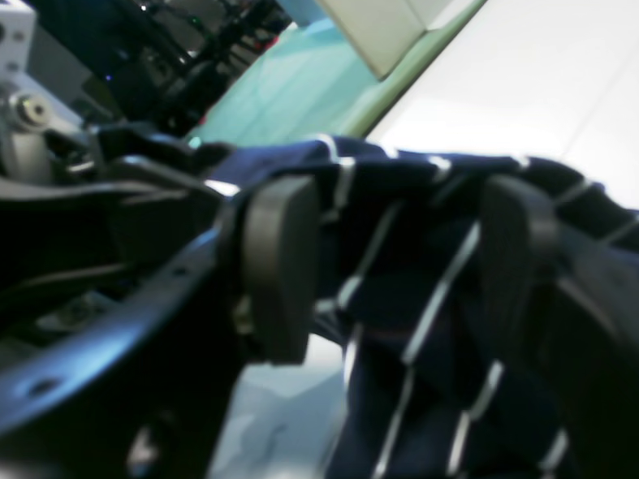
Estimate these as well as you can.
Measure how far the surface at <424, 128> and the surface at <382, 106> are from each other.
About 132 mm apart.
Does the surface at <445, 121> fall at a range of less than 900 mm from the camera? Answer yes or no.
yes
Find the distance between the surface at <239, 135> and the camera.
999 mm, roughly.
